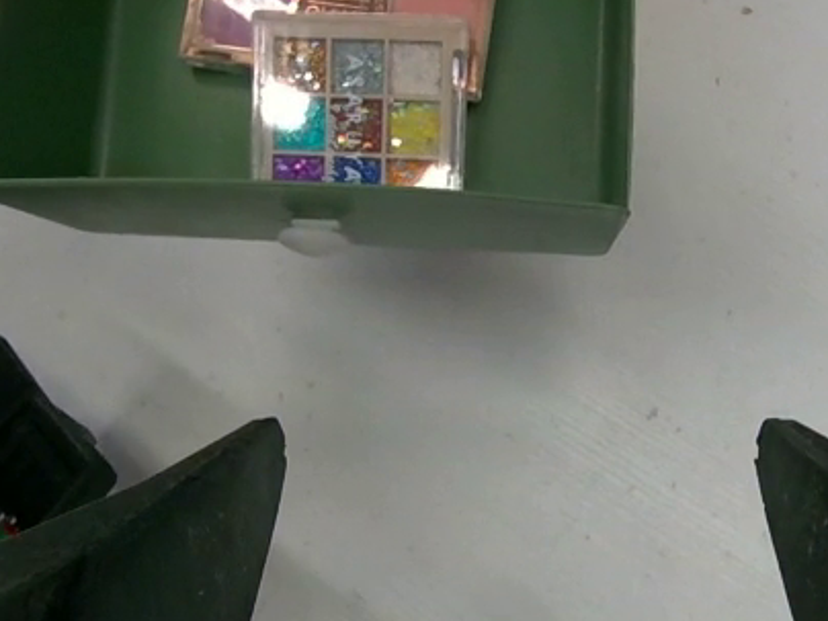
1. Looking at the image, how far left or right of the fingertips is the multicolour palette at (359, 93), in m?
Left: 0.051 meters.
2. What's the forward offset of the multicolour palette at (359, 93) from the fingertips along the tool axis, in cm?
14.8 centimeters.
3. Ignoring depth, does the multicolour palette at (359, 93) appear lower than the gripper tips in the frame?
No.
